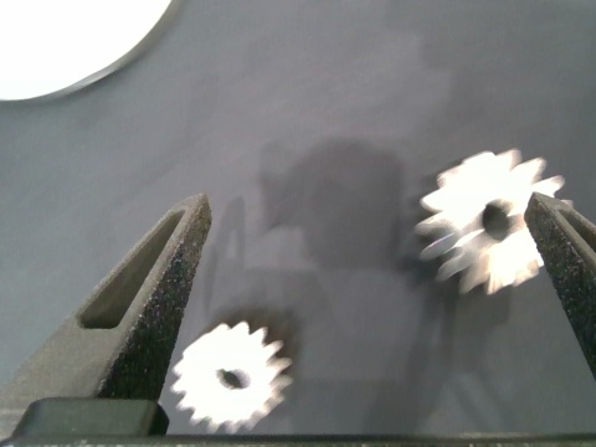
[request] Quick one: depth of the smaller gear? In m, please. Just the number.
[reply] 0.165
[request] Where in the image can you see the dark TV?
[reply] No dark TV visible
[request] Do you have the larger gear in sight?
[reply] Yes
[request] Can you tell how far the point at (x=188, y=395) is from the camera? In m, please. Just the number.
[reply] 0.165
